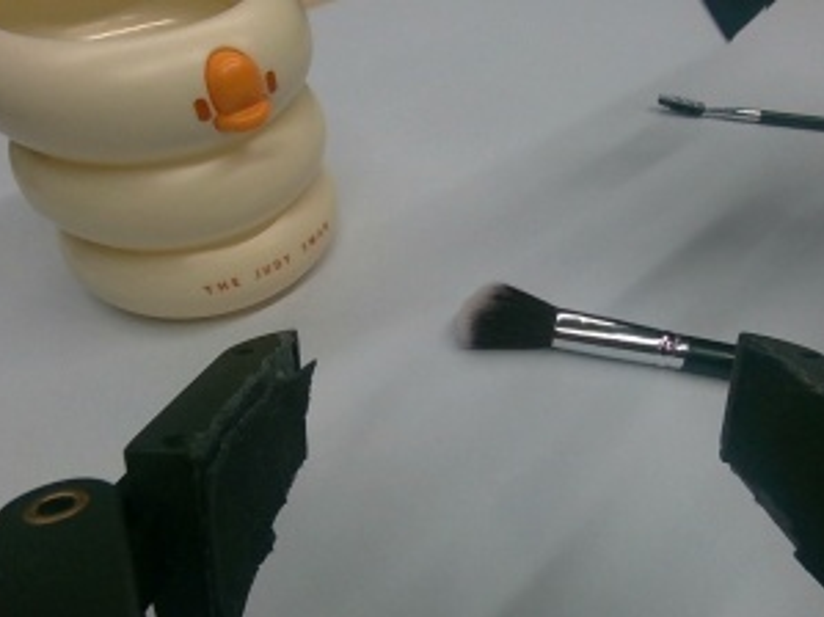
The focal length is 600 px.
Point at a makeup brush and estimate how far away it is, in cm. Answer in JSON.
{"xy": [505, 320], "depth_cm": 21.4}
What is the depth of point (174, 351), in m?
0.22
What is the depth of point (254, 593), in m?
0.16
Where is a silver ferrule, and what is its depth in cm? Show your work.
Location: (585, 334)
Endpoints: (554, 327), (686, 352)
Size in pixels = sqrt((686 - 554)**2 + (352 - 327)**2) = 134 px
Actual size ~ 4.7 cm
Depth = focal length * actual size / size in pixels = 600 * 4.7 / 134 = 21.0 cm
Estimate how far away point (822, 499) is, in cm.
7.5
